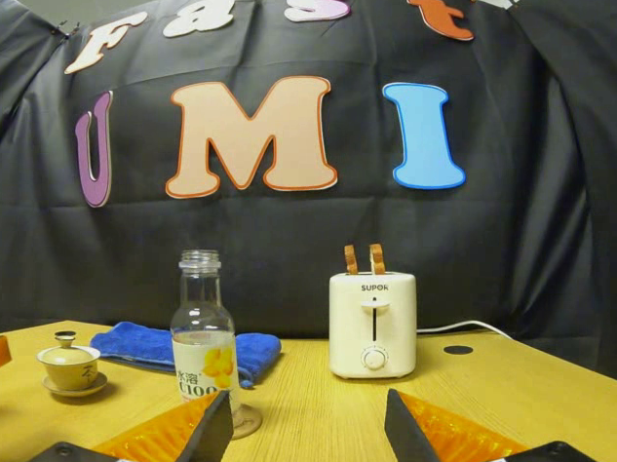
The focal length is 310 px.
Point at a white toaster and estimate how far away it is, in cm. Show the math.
Position in the image: (372, 330)
Opposite edges: (329, 325), (415, 325)
Span in pixels = 415 - 329 = 86 px
Physical span ≈ 12.6 cm
Distance from the camera = focal length * physical span / span in pixels = 310 * 12.6 / 86 = 45.4 cm
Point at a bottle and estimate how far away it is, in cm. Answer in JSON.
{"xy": [203, 328], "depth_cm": 27.8}
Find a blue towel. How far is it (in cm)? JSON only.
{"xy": [134, 343], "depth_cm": 47.1}
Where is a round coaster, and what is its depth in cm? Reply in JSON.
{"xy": [247, 418], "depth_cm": 31.5}
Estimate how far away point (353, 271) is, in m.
0.522
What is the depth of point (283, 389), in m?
0.420
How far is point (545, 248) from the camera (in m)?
0.601
